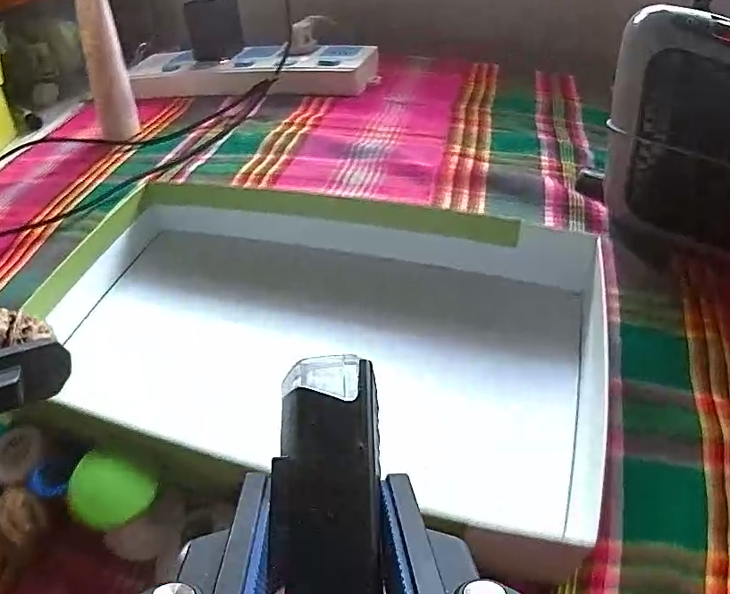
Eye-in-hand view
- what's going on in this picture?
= a gripper is holding a dark object with a clear tip over a shallow open box on a colourful striped cloth.
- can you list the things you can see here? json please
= ["shallow open box", "striped cloth", "gripper", "dark object with a clear tip", "power strip", "black cables", "bright green round object", "grey and black device"]
- How distant is the point at column 330, row 513 from the point at column 714, row 155 in centimeters? Roughly is fine. Number only.
= 26
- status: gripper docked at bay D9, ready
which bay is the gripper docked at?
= bay D9
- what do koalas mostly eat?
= koalas mostly eat eucalyptus leaves.
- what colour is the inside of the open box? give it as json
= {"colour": "white"}
